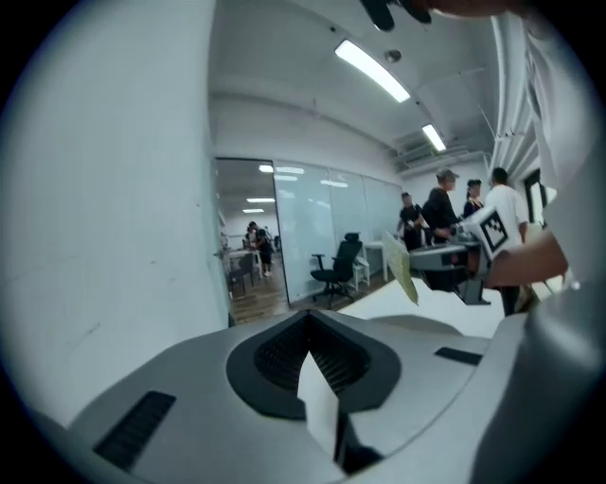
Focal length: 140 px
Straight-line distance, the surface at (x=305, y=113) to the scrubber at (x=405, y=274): 131 in.
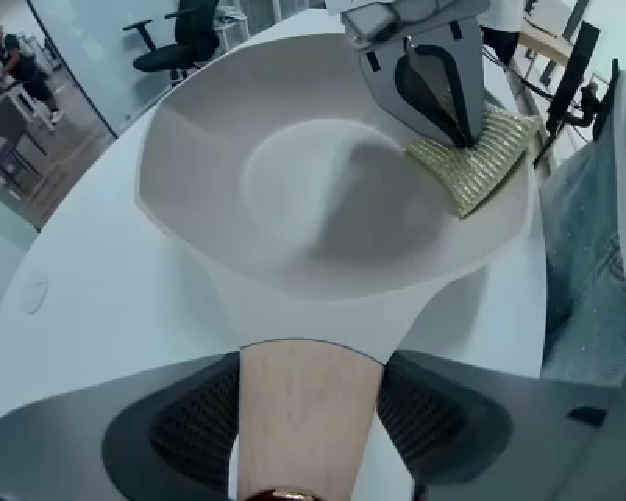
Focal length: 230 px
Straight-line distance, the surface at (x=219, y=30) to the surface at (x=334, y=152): 90 in.
